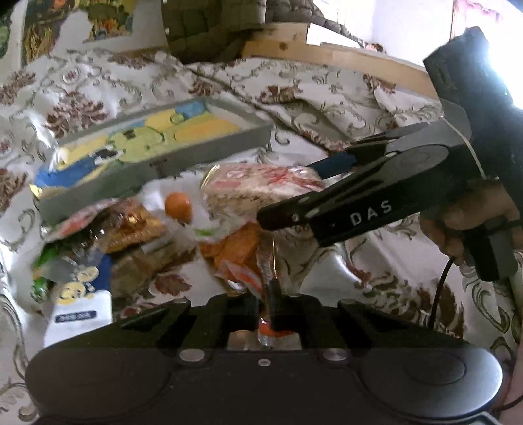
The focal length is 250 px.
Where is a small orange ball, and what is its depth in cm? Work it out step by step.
Pixel: (178, 203)
Edges: (164, 209), (192, 207)
Size in the image = sqrt((192 - 164)^2 + (209 - 207)^2) = 28 px
True size ≈ 2.8 cm
Distance = focal length * true size / size in the image = 250 * 2.8 / 28 = 25.0 cm
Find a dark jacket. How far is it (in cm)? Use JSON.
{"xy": [203, 29], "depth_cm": 61.0}
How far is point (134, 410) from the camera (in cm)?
3.5
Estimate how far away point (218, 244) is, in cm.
18.4
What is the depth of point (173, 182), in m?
0.266
